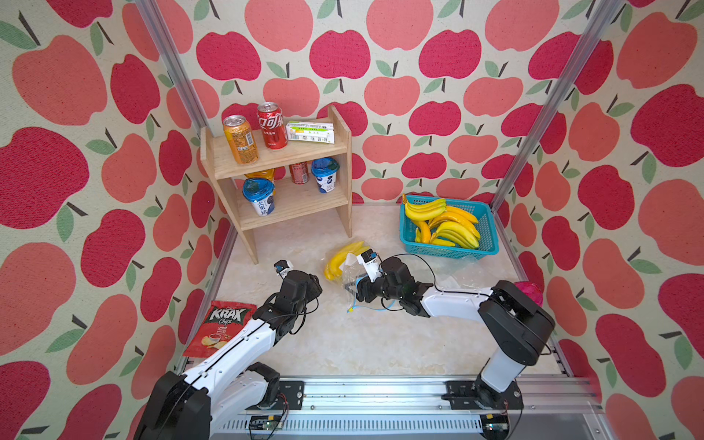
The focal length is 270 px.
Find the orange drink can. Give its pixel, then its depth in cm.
(237, 129), 65.4 cm
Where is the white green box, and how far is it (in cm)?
(322, 132), 77.5 cm
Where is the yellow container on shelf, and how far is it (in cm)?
(268, 174), 89.3 cm
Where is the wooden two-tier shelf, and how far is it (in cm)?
(292, 201), 95.5 cm
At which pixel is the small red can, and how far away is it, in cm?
(300, 172), 95.4 cm
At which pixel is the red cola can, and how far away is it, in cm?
(270, 116), 70.2 cm
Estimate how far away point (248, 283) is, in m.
0.984
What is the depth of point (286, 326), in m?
0.615
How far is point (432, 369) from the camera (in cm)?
80.4
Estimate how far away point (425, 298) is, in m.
0.648
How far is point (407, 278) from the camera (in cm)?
70.9
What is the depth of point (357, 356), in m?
0.825
